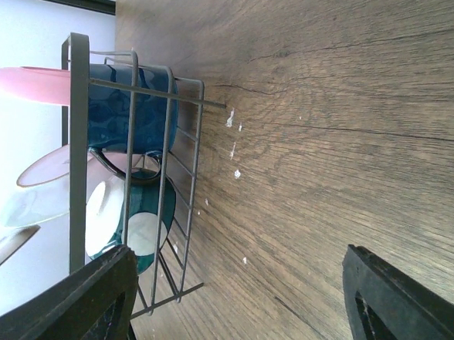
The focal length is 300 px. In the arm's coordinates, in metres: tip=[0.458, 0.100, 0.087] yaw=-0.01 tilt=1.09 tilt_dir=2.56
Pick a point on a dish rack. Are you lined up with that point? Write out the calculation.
Dish rack: at (76, 51)
Where the gripper would land if lowered vertically: (378, 238)
Error right in the image ≈ -0.111 m
Error up in the image ≈ 0.099 m
Image right, in the arm's axes = (cos(yaw), sin(yaw)) = (cos(-0.01), sin(-0.01)) = (1.000, -0.010)
Image up, in the arm's axes = (-sin(yaw), cos(yaw)) = (0.010, 1.000)
Move = error right × image right + error up × image up = -0.111 × (1.000, -0.010) + 0.099 × (0.010, 1.000) = (-0.110, 0.100) m
Target = tip + move = (0.458, 0.100) + (-0.110, 0.100) = (0.348, 0.200) m
Length of the move = √((-0.110)² + 0.100²) = 0.149 m
Lined up (within 0.02 m)? 0.149 ≥ 0.02, so no
